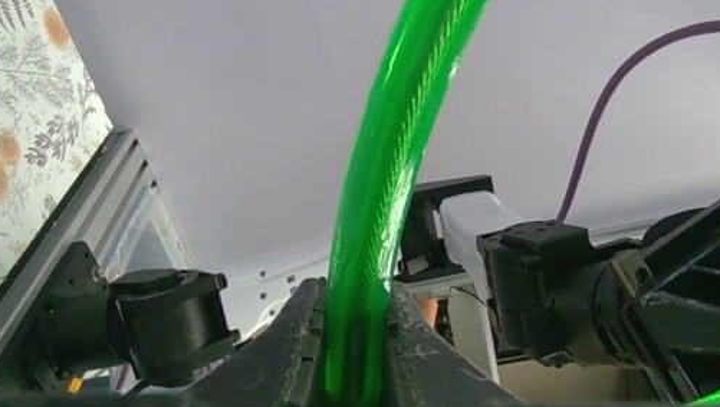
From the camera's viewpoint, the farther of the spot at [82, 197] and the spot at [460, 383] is the spot at [82, 197].
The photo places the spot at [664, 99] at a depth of 76 cm.
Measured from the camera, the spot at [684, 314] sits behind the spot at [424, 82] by 11 cm.
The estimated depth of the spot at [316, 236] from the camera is 85 cm.
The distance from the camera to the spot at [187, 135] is 76 cm.
